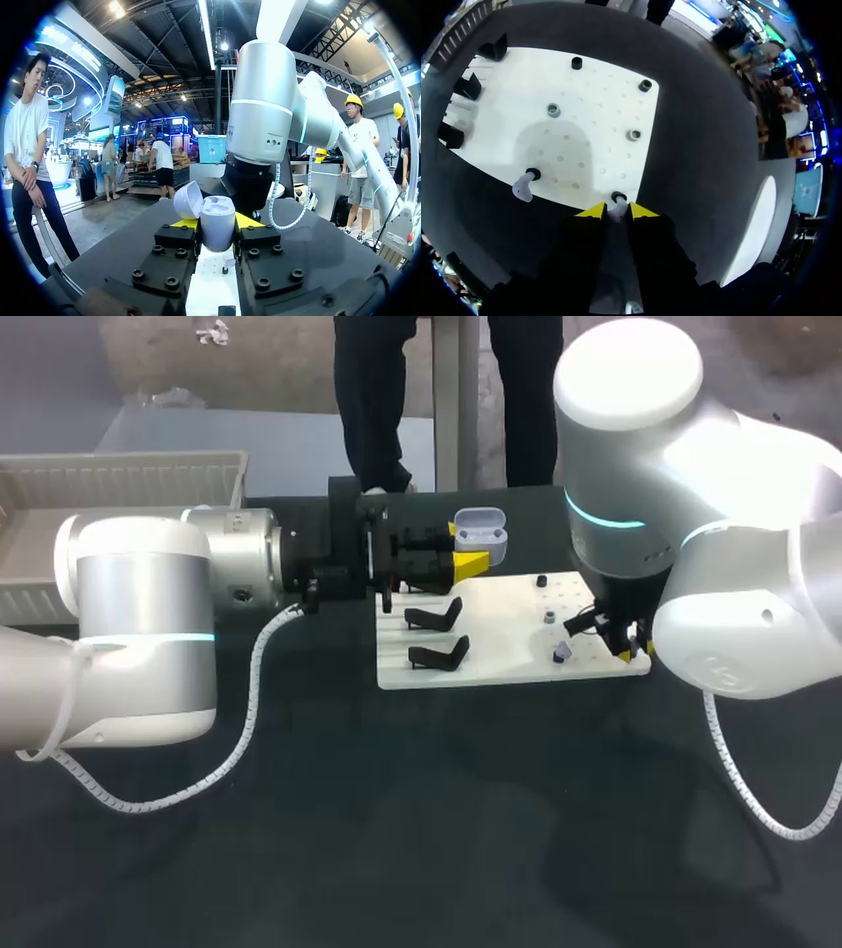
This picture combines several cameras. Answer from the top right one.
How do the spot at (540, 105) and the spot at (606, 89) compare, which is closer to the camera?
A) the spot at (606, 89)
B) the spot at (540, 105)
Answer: B
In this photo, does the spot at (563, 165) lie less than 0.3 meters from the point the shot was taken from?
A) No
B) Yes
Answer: B
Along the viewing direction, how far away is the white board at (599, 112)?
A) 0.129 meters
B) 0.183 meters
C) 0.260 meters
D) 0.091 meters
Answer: A
